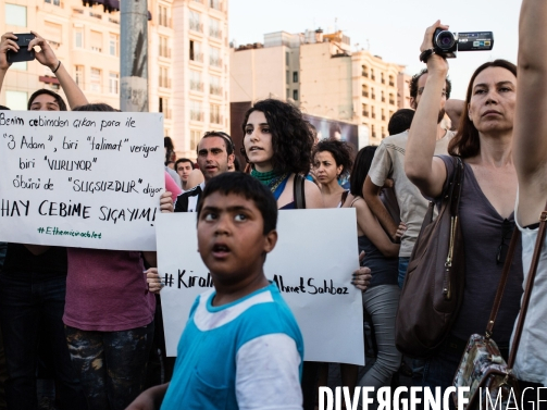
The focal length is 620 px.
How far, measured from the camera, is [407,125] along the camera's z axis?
4.78 metres

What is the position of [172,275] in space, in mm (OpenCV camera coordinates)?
(-508, 355, 3118)

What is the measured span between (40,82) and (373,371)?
3686 centimetres

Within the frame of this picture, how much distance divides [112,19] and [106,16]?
2.44 feet

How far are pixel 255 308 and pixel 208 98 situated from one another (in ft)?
172

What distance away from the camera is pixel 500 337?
7.64 ft

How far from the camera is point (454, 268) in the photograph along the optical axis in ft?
7.86

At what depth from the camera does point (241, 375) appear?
1.66m

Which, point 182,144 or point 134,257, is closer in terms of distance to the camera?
point 134,257

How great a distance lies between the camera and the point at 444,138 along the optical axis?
4186mm

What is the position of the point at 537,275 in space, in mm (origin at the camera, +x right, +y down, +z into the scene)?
(777, 208, 1820)

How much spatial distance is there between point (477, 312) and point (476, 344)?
320 mm

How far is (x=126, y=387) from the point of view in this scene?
3.22 metres

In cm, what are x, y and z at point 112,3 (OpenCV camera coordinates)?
(-1114, -1392, 4284)

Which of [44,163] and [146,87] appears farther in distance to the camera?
[146,87]

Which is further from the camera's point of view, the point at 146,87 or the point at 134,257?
the point at 146,87

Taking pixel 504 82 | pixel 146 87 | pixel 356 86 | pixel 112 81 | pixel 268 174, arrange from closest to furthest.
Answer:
1. pixel 504 82
2. pixel 268 174
3. pixel 146 87
4. pixel 112 81
5. pixel 356 86

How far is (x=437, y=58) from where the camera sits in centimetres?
248

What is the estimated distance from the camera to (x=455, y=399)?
83.5 inches

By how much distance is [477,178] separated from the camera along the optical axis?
2542 millimetres

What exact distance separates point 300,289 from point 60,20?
4074 centimetres

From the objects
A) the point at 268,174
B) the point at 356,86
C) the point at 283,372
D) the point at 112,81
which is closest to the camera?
the point at 283,372

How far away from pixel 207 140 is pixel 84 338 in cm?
156
